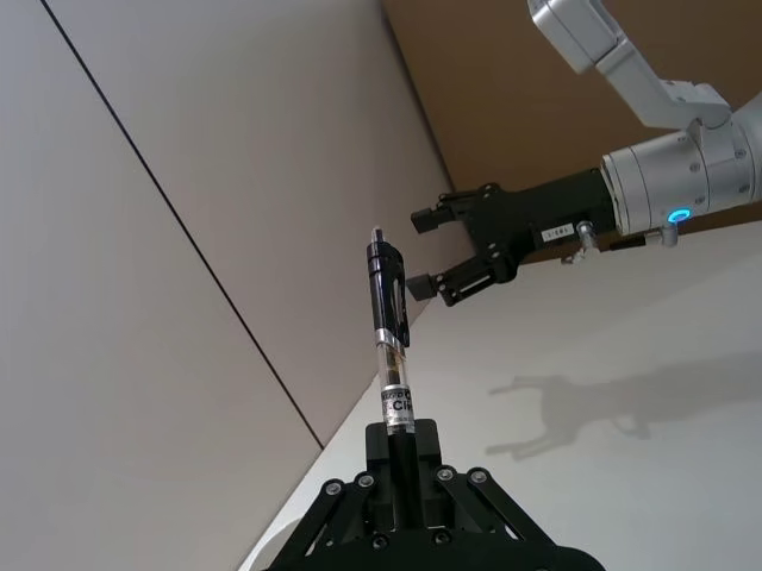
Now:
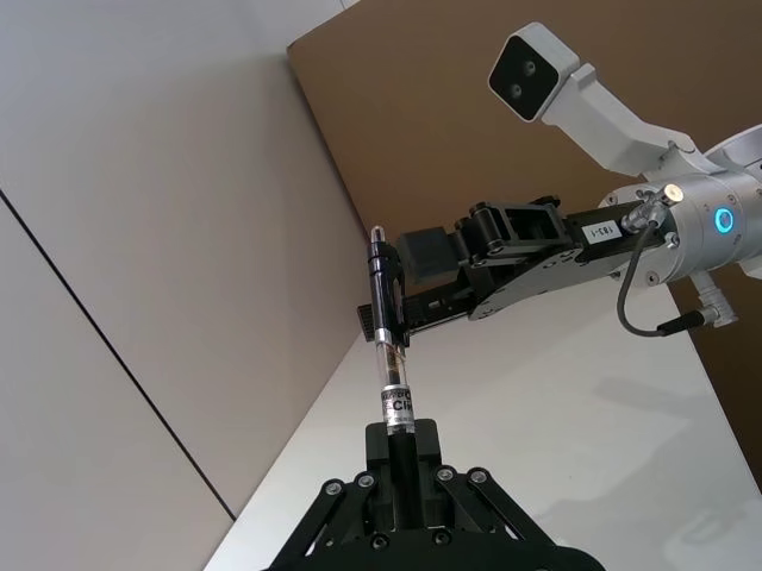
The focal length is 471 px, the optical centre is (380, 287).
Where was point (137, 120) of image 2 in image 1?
[239, 66]
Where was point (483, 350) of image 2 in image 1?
[574, 305]
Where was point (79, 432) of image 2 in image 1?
[192, 356]
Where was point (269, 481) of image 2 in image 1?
[354, 416]
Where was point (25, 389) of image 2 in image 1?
[150, 315]
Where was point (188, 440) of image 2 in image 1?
[283, 373]
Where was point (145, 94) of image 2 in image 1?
[247, 39]
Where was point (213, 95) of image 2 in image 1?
[309, 39]
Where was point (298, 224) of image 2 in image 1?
[386, 172]
